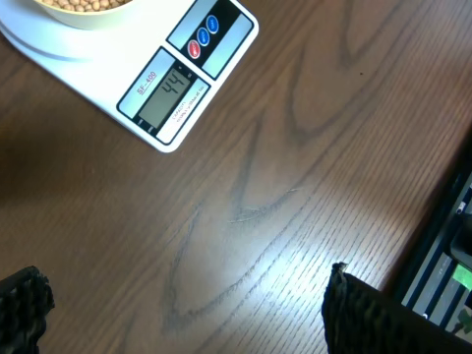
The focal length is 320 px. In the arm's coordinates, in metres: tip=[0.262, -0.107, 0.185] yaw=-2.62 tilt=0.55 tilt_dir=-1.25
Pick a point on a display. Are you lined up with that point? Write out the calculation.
Display: at (173, 85)
Spot straight below the gripper: (162, 231)
Gap right in the image ≈ 0.005 m
Gap up in the image ≈ 0.127 m
Image right, in the arm's axes = (cos(yaw), sin(yaw)) = (cos(-2.62), sin(-2.62)) = (-0.867, -0.498)
Image up, in the arm's axes = (-sin(yaw), cos(yaw)) = (0.498, -0.867)
Move = gap right × image right + gap up × image up = 0.005 × (-0.867, -0.498) + 0.127 × (0.498, -0.867) = (0.059, -0.113) m
New position = tip + move = (0.262, -0.107) + (0.059, -0.113) = (0.321, -0.220) m
Distance to move = √(0.059² + (-0.113)²) = 0.127 m
Lined up (within 0.02 m)? 0.127 ≥ 0.02, so no
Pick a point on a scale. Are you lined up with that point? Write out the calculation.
Scale: at (149, 67)
Spot straight below the gripper: (162, 231)
Gap right in the image ≈ -0.015 m
Gap up in the image ≈ 0.140 m
Image right, in the arm's axes = (cos(yaw), sin(yaw)) = (cos(-2.62), sin(-2.62)) = (-0.867, -0.498)
Image up, in the arm's axes = (-sin(yaw), cos(yaw)) = (0.498, -0.867)
Move = gap right × image right + gap up × image up = -0.015 × (-0.867, -0.498) + 0.140 × (0.498, -0.867) = (0.083, -0.114) m
New position = tip + move = (0.262, -0.107) + (0.083, -0.114) = (0.345, -0.221) m
Distance to move = √(0.083² + (-0.114)²) = 0.141 m
Lined up (within 0.02 m)? 0.141 ≥ 0.02, so no
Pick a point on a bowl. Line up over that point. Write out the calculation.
Bowl: at (112, 18)
Spot straight below the gripper: (162, 231)
Gap right in the image ≈ -0.042 m
Gap up in the image ≈ 0.156 m
Image right, in the arm's axes = (cos(yaw), sin(yaw)) = (cos(-2.62), sin(-2.62)) = (-0.867, -0.498)
Image up, in the arm's axes = (-sin(yaw), cos(yaw)) = (0.498, -0.867)
Move = gap right × image right + gap up × image up = -0.042 × (-0.867, -0.498) + 0.156 × (0.498, -0.867) = (0.114, -0.114) m
New position = tip + move = (0.262, -0.107) + (0.114, -0.114) = (0.376, -0.221) m
Distance to move = √(0.114² + (-0.114)²) = 0.161 m
Lined up before moving (within 0.02 m)? 0.161 ≥ 0.02, so no
